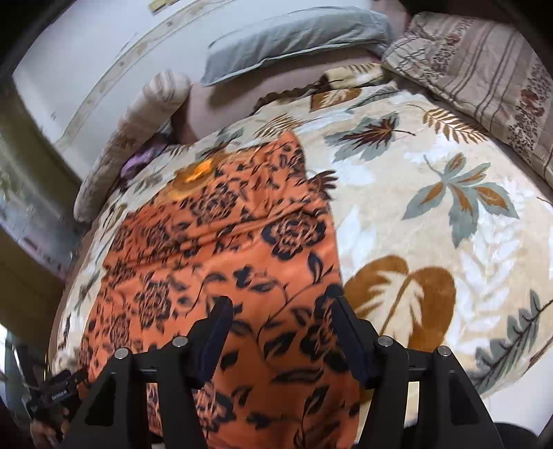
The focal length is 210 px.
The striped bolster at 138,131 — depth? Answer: It's about 498 mm away.
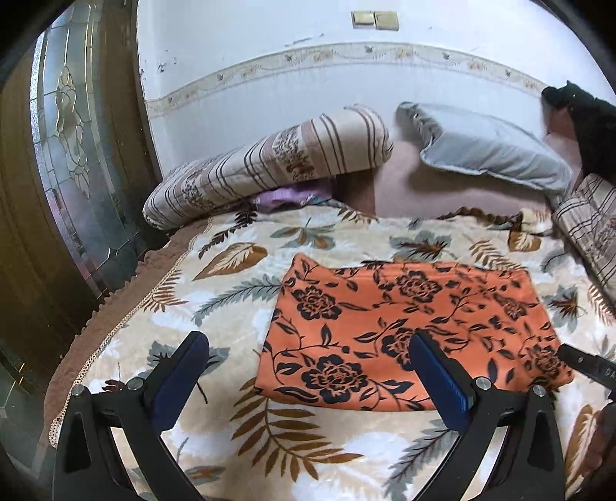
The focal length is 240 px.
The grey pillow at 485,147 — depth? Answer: It's about 419 mm away.
